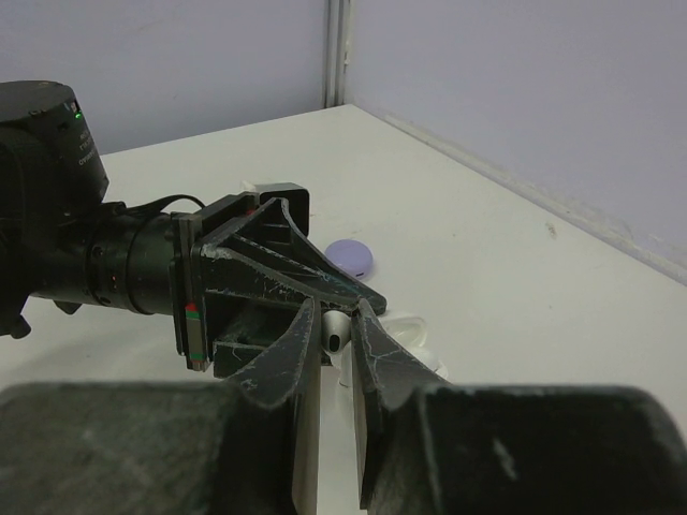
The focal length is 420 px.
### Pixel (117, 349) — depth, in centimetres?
About 33.0 centimetres.

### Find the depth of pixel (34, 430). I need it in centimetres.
About 3.2 centimetres.

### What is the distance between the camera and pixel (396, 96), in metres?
About 0.682 metres.

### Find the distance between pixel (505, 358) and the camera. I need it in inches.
About 13.7 inches.

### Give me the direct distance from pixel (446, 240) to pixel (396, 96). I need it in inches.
About 12.9 inches.

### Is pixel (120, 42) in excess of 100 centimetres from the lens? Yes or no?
No.

